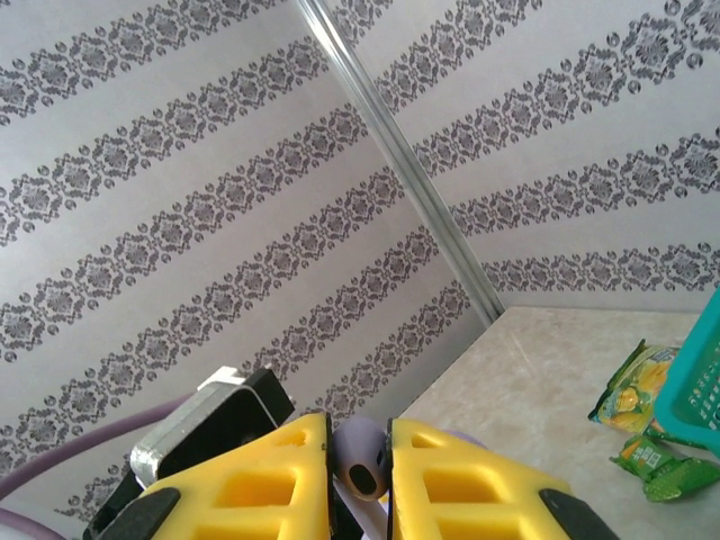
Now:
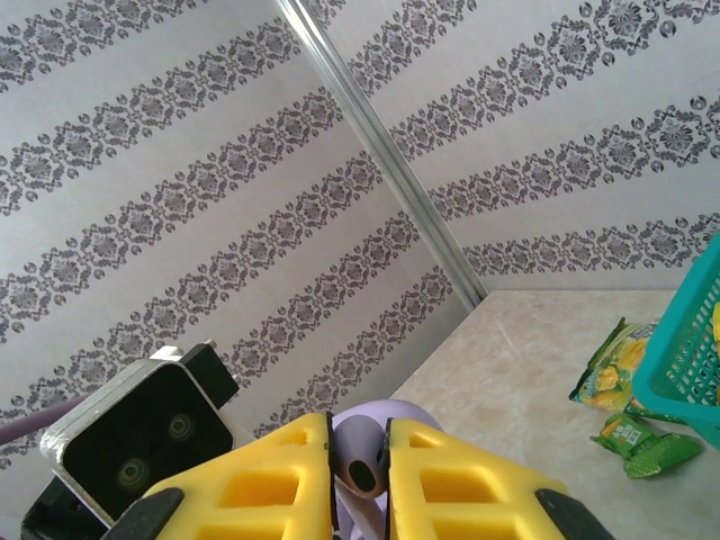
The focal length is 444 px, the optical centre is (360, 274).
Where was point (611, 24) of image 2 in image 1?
[638, 54]
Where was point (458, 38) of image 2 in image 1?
[485, 62]
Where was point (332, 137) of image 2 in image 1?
[356, 152]
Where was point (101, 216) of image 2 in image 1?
[134, 225]
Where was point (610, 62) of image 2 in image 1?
[636, 90]
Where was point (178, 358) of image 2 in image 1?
[241, 380]
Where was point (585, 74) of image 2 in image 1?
[611, 101]
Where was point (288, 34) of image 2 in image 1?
[317, 52]
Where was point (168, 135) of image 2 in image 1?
[199, 148]
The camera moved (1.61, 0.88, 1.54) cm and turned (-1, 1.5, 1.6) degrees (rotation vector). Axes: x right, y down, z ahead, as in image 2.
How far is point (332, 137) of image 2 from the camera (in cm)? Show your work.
Match in image 1: (356, 152)
Lens distortion: small
With the camera's turn undone = (356, 152) rotated by (1, -1.5, -1.6) degrees = (341, 144)
Disparity in x = 341 − 332 = 9 px, too small to triangulate
Estimated depth ≈ 80.5 cm
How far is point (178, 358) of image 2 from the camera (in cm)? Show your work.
Match in image 1: (241, 380)
Lens distortion: small
With the camera's turn undone = (241, 380) rotated by (1, -1.5, -1.6) degrees = (232, 376)
Disparity in x = 232 − 178 = 54 px
Pixels from centre = 232 − 360 = -128 px
Depth = (focal length × move right − pixels from centre × move ahead) / disparity = (444 × 1.61 − (-128) × 1.54) / 54 = (714.84 − (-197.12)) / 54 = 911.96 / 54 = 16.9 cm
